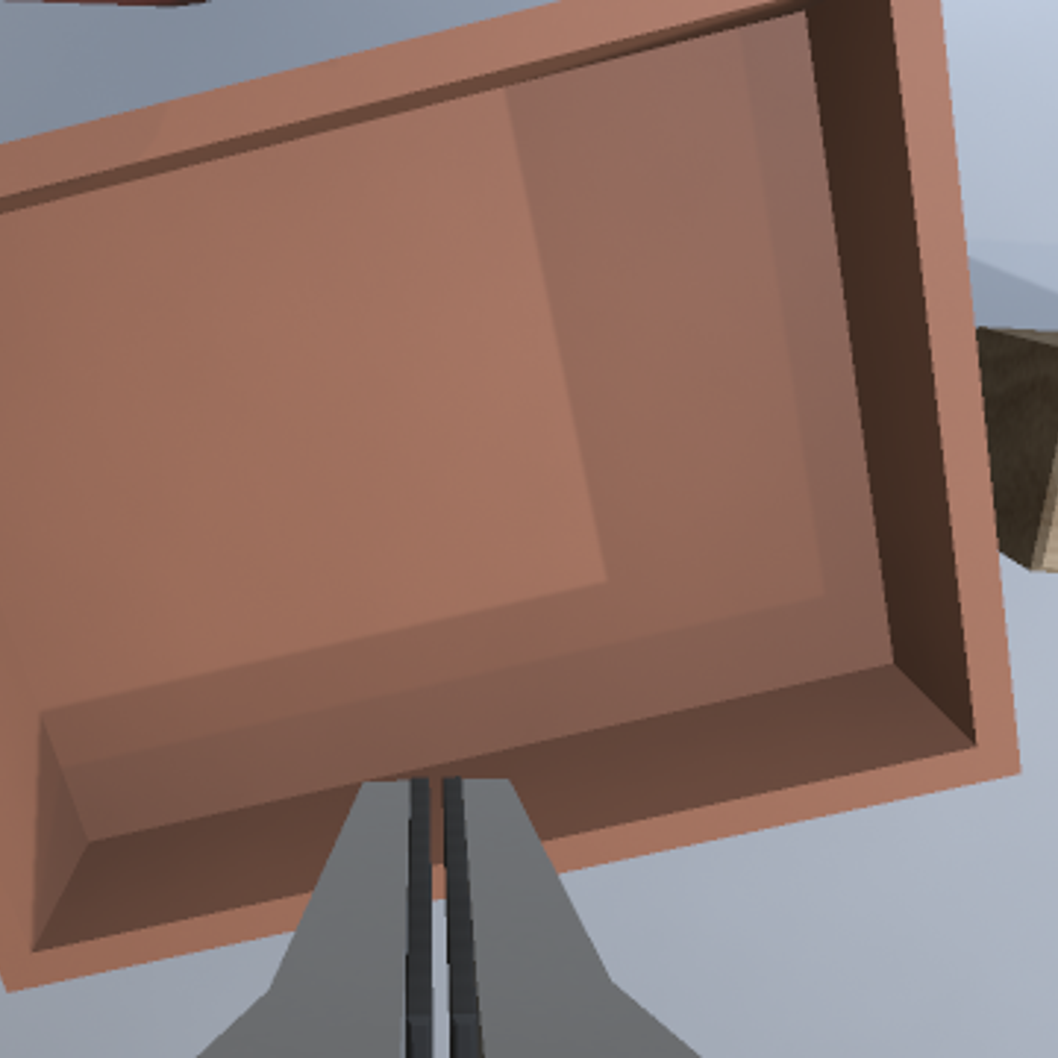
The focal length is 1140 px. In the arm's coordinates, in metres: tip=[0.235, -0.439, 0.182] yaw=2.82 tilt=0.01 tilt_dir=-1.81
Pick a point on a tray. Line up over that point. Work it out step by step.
Tray: at (404, 456)
Spot straight below the gripper: (429, 453)
Error right in the image ≈ -0.005 m
Error up in the image ≈ -0.001 m
Image right, in the arm's axes = (cos(yaw), sin(yaw)) = (cos(2.82), sin(2.82)) = (-0.949, 0.316)
Image up, in the arm's axes = (-sin(yaw), cos(yaw)) = (-0.316, -0.949)
Move = error right × image right + error up × image up = -0.005 × (-0.949, 0.316) + (-0.001) × (-0.316, -0.949) = (0.005, -0.001) m
Goal = tip + move = (0.235, -0.439) + (0.005, -0.001) = (0.240, -0.440) m
Length of the move = √(0.005² + (-0.001)²) = 0.005 m
Already lined up (within 0.02 m)? 0.005 < 0.02, so yes
